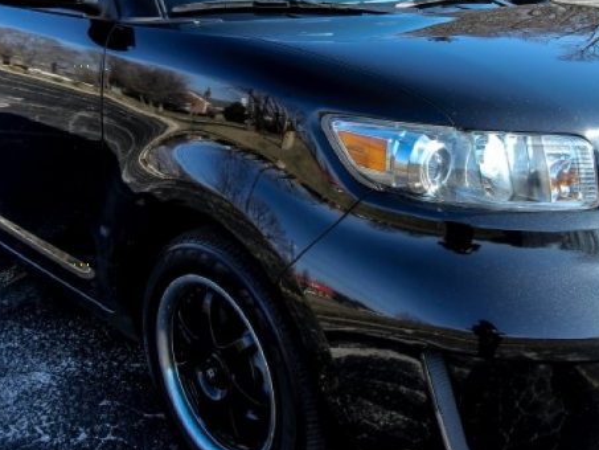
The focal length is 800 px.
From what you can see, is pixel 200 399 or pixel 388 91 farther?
pixel 200 399

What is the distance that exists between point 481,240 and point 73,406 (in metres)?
1.81

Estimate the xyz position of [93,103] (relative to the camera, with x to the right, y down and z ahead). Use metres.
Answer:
(-0.66, -0.39, 2.57)

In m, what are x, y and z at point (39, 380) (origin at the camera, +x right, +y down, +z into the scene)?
(-0.99, 0.59, 3.12)

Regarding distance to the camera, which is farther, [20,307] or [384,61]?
[20,307]

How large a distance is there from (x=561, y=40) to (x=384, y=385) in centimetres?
118

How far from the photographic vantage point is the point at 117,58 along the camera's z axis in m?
2.46

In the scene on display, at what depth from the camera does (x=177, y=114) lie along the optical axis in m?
2.26

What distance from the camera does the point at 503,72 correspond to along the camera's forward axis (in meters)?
1.97

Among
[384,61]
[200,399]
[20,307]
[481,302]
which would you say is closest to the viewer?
[481,302]

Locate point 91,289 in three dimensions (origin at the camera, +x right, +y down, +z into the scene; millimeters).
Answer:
(-711, 219, 2798)

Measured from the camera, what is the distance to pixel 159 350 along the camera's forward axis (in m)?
2.53

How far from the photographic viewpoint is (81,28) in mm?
2632

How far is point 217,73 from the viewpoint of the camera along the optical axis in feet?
6.99

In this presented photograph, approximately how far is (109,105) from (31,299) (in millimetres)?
1676

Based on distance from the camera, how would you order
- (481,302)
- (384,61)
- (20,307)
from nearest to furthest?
(481,302), (384,61), (20,307)

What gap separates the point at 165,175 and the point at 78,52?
2.11 feet

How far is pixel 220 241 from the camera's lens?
7.07 feet

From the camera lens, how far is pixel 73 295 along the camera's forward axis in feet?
9.65

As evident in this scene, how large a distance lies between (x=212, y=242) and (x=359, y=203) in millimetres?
530

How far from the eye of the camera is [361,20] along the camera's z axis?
2471 mm

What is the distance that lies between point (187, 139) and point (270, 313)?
558 mm

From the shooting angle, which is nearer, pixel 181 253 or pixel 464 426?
pixel 464 426
